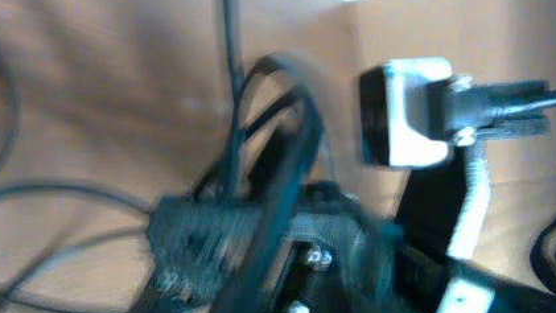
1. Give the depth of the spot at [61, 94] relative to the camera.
It's 0.294 m away.
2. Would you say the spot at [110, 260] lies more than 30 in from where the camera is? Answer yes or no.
No
